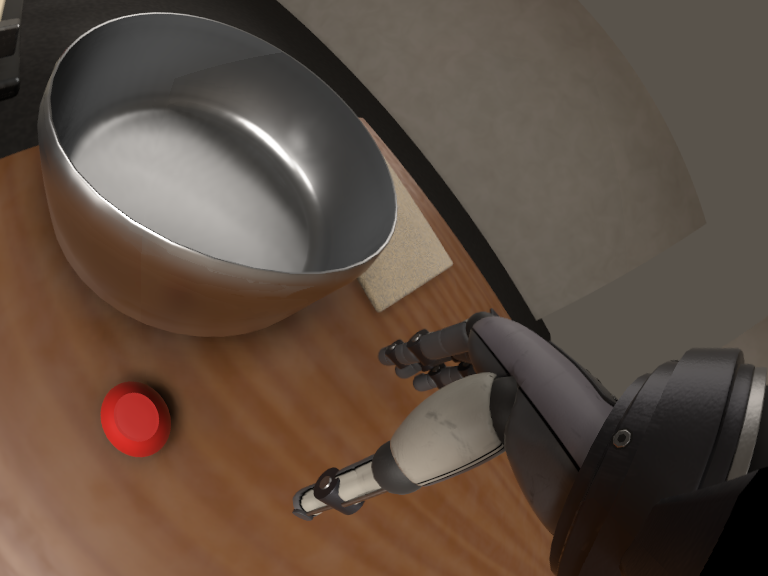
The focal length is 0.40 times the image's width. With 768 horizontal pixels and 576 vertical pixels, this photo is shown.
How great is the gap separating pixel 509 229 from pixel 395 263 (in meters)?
4.50

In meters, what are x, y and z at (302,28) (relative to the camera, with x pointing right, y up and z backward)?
(-1.383, 4.405, -3.836)

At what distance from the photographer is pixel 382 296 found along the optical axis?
0.46m

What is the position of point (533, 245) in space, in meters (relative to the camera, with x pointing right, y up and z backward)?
(2.346, 0.667, -4.449)

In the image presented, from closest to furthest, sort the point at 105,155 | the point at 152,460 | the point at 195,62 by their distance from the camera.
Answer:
the point at 152,460
the point at 105,155
the point at 195,62

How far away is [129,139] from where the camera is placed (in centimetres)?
24.8

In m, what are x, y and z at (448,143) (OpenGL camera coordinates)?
(0.976, 2.187, -4.277)

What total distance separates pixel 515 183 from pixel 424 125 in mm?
1637

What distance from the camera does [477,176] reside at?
434.0 cm

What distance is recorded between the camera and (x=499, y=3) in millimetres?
2930

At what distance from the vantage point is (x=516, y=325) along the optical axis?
3.87 inches

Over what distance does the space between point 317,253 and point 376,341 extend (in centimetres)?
14.2

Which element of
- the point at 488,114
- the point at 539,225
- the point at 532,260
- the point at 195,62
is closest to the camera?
the point at 195,62

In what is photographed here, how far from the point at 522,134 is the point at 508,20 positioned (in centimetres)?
181.9

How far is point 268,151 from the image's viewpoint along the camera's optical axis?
42.6 cm

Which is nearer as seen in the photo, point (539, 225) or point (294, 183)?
point (294, 183)

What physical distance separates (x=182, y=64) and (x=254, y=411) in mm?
432

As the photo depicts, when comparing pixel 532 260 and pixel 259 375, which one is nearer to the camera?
pixel 259 375

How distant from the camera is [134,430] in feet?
0.47

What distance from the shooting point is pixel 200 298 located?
0.16 m

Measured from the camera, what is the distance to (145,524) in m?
0.13

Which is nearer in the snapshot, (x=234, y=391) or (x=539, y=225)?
(x=234, y=391)

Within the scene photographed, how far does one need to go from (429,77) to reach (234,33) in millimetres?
4684
